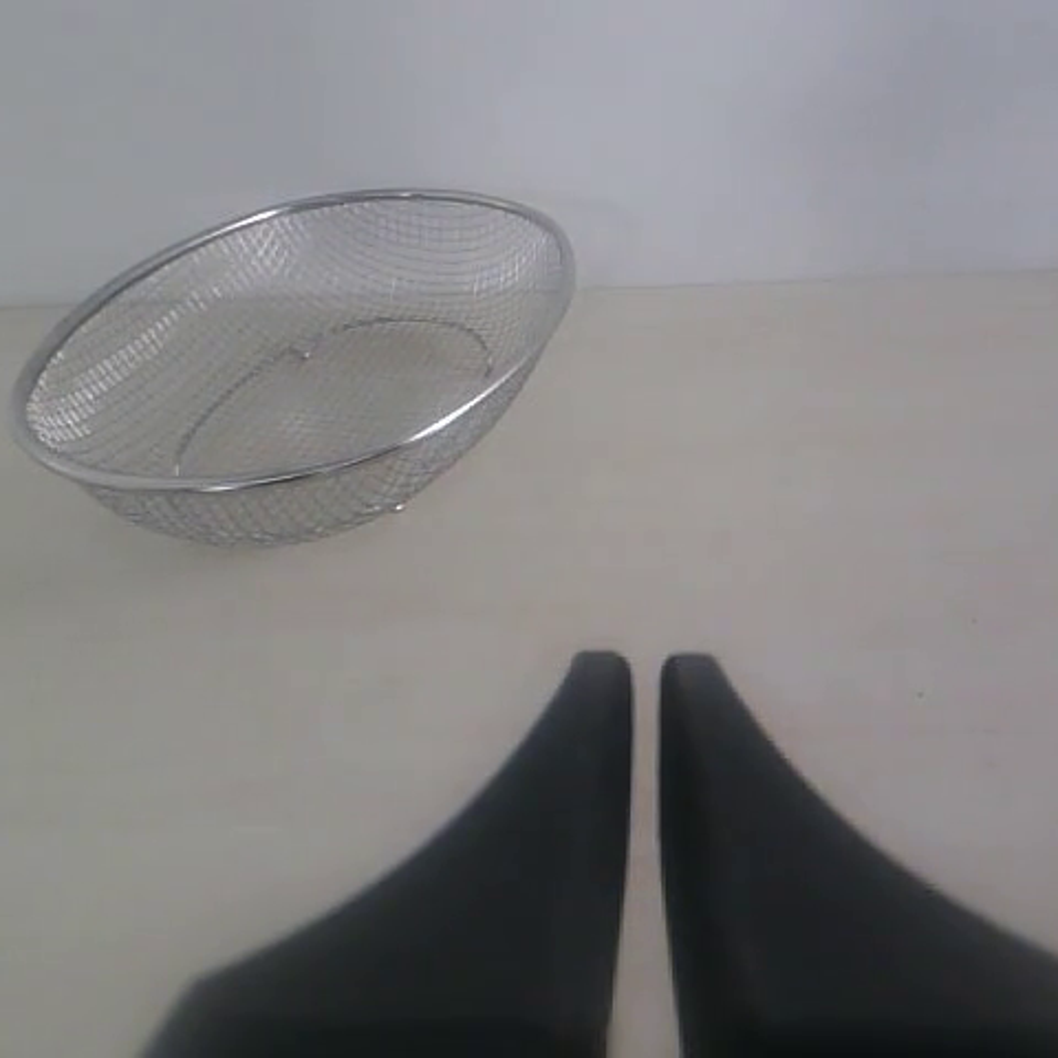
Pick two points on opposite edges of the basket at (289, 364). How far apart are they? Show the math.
Physical span ≈ 24.9 cm
Edge pixels: (39, 463), (573, 274)
Apparent span = √((573 − 39)² + (463 − 274)²) = 566 px
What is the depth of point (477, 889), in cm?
7.4
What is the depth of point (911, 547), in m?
0.453
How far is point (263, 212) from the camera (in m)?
0.617
